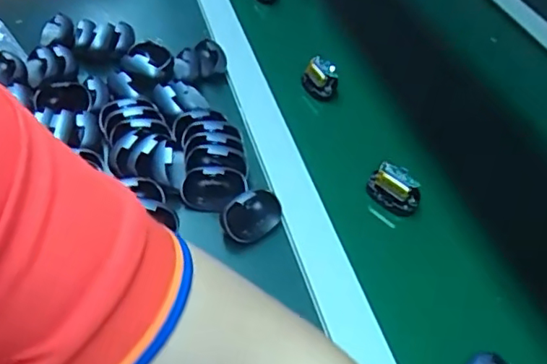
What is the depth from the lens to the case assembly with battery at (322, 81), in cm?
64.8
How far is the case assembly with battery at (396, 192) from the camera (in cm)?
52.7
